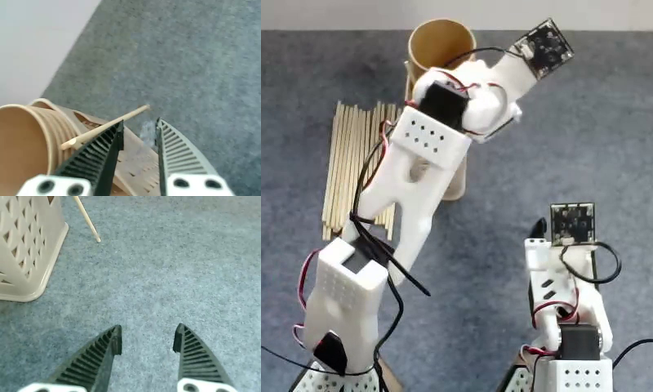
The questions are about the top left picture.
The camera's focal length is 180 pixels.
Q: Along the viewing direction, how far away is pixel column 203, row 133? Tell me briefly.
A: The range from the camera to pixel column 203, row 133 is 25 cm.
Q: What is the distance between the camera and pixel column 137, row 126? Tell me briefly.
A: Pixel column 137, row 126 lies at roughly 28 cm from the camera.
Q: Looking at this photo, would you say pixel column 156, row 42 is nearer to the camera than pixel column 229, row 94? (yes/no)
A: No.
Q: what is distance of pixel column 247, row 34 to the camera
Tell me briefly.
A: The camera sees pixel column 247, row 34 at a depth of 26 cm.
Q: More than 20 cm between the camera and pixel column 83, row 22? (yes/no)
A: Yes.
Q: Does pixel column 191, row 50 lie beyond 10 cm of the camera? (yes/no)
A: Yes.
